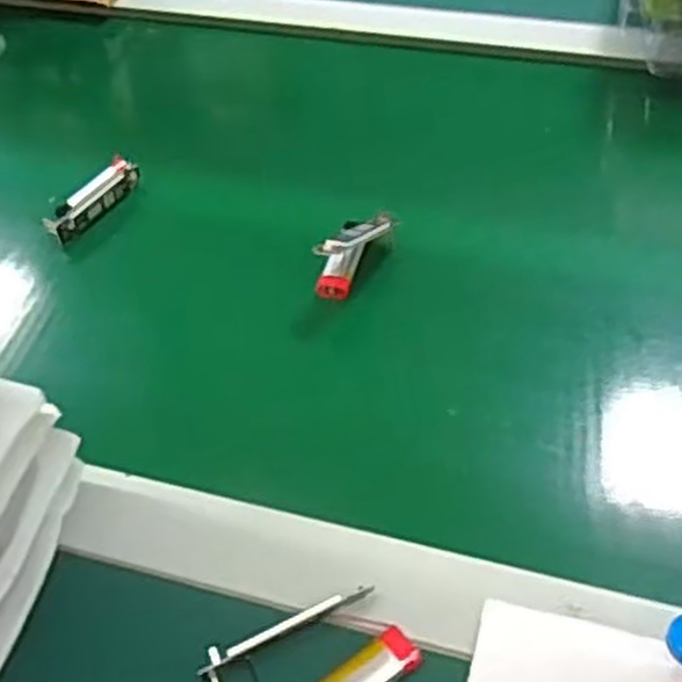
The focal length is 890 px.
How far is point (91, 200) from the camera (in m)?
0.534
